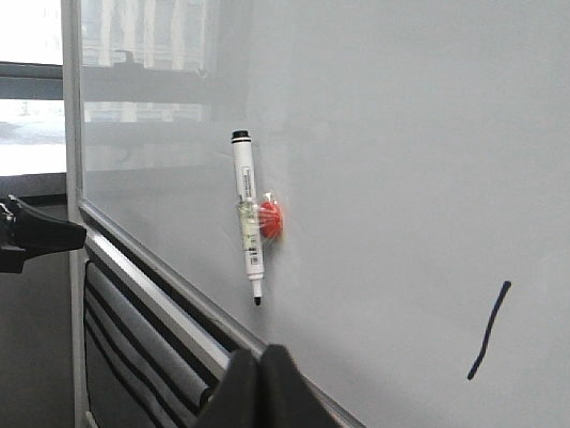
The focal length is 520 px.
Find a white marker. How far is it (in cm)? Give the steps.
Location: (243, 168)
Opposite edges: (240, 131), (258, 304)
Size in the image = sqrt((258 - 240)**2 + (304 - 131)**2) = 174 px
Physical size ~ 13.4 cm
Distance = focal length * physical size / size in the image = 520 * 13.4 / 174 = 40.0 cm
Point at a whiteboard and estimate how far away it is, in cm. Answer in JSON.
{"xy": [424, 132], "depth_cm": 27.9}
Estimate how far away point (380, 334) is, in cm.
32.6
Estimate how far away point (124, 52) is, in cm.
61.1
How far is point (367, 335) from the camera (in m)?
0.336
